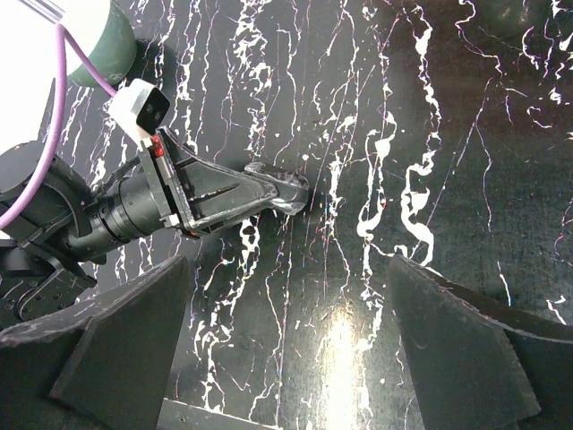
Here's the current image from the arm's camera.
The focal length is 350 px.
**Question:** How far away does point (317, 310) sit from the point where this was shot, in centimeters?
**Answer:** 31.7

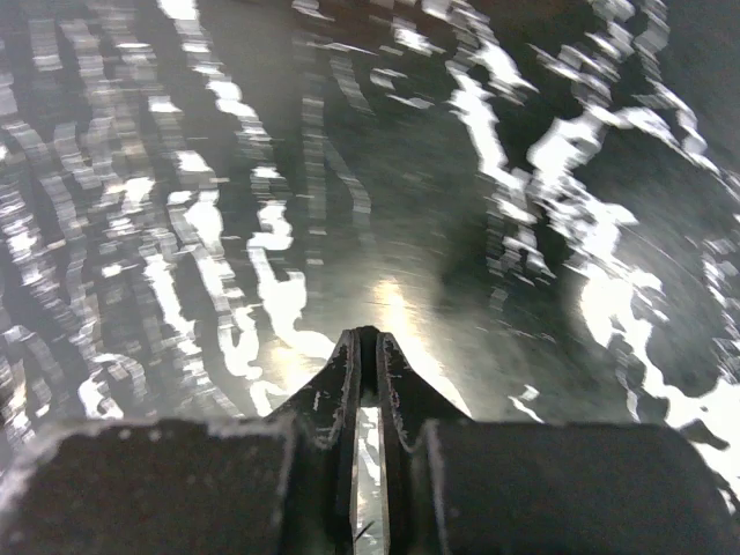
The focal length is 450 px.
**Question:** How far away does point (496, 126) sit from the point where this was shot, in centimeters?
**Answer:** 17.5

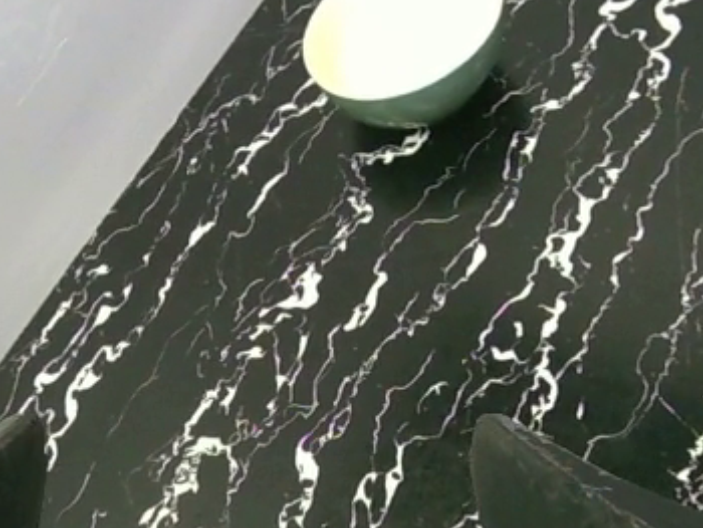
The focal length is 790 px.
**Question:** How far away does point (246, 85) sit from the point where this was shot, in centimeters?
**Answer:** 75.4

